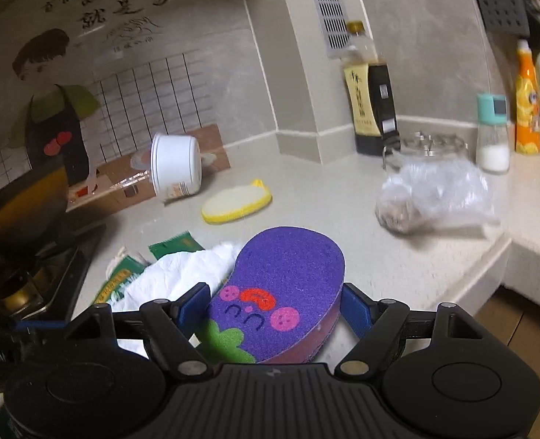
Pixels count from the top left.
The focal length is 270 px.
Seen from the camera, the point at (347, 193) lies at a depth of 0.367 meters.
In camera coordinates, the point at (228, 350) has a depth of 0.104 meters.
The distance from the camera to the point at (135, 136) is 0.560 meters.
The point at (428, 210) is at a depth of 0.174 meters.
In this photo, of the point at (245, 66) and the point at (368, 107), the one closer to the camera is the point at (368, 107).
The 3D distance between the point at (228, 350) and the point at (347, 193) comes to 0.304 meters.
